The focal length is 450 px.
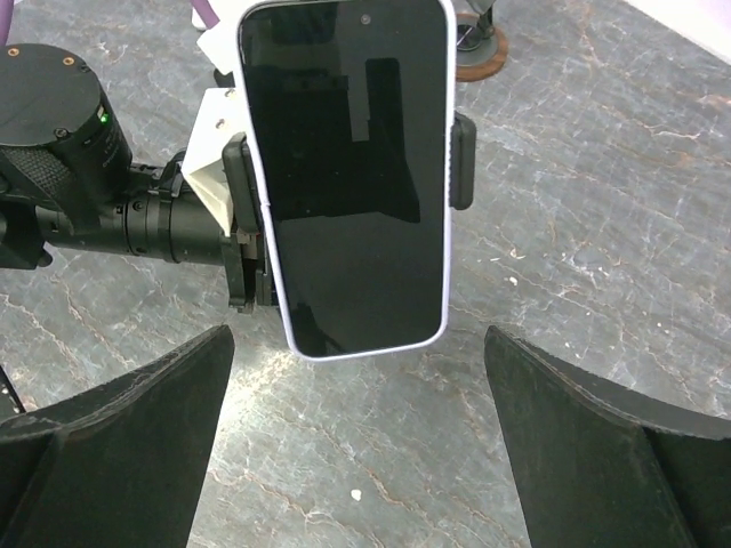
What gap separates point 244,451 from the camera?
31.6 centimetres

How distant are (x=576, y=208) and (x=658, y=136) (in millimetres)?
122

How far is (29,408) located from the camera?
32.9 centimetres

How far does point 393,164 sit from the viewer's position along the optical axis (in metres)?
0.159

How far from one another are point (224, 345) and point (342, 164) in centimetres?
7.3

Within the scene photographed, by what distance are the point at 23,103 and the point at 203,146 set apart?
75mm

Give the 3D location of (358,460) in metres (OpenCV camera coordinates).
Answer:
(-0.004, 0.130, 0.313)

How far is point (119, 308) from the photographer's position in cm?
35.9

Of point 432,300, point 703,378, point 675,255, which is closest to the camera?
point 432,300

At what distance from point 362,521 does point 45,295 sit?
0.308 meters

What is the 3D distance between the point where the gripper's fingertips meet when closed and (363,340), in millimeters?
55

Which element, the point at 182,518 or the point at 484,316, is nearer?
the point at 182,518

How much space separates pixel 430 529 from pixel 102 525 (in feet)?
0.886

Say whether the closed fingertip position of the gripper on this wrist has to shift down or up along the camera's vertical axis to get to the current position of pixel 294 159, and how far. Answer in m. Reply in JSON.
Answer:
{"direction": "up", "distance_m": 0.061}

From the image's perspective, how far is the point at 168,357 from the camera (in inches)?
4.47

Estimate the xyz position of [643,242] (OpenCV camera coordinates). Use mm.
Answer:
(239, -28, 377)

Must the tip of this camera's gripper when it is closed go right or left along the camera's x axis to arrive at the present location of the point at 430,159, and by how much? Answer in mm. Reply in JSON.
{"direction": "right", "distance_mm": 26}

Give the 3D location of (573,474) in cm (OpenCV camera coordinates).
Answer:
(4.2, 4.0, 8.8)

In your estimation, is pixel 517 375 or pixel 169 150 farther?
pixel 169 150

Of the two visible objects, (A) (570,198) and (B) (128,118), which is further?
(B) (128,118)

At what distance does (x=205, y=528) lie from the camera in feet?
0.977

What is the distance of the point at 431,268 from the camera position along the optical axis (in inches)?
7.28

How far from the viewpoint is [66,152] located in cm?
19.0

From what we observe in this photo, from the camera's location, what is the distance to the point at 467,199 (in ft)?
0.572

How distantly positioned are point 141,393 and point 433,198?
11.7 centimetres

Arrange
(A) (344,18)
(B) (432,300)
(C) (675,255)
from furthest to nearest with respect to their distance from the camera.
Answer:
(C) (675,255) → (B) (432,300) → (A) (344,18)

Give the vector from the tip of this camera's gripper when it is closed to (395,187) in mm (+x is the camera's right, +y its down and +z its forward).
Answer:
(14, -53, 15)
